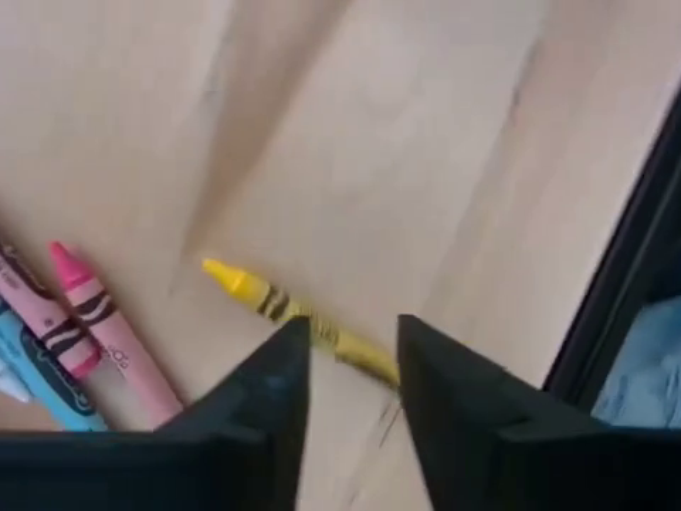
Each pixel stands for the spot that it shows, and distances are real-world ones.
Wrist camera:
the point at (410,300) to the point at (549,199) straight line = 0.057 m.
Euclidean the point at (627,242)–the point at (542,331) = 0.042 m.
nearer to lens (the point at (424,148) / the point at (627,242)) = The point at (424,148).
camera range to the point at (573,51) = 0.146 m.
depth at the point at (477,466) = 0.067 m.
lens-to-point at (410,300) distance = 0.146 m.
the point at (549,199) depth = 0.154 m.
